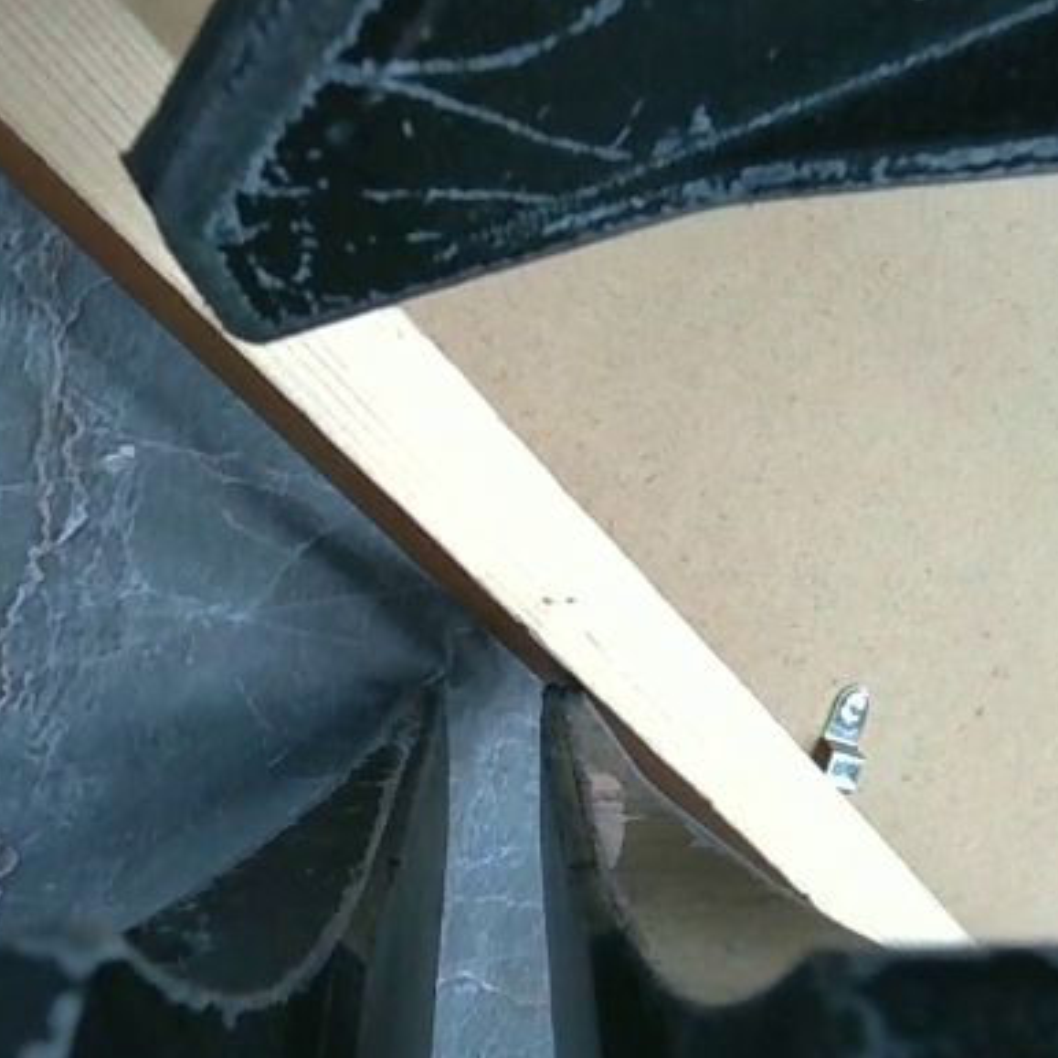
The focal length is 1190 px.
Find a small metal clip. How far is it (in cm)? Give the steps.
Pixel: (845, 724)
Edges: (837, 787), (846, 689)
Apparent size = sqrt((846 - 837)^2 + (787 - 689)^2) = 98 px
True size: about 1.6 cm
Distance = focal length * true size / apparent size = 1190 * 1.6 / 98 = 19.4 cm
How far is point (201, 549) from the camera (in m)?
0.13
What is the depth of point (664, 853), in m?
0.09
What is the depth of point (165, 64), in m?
0.11
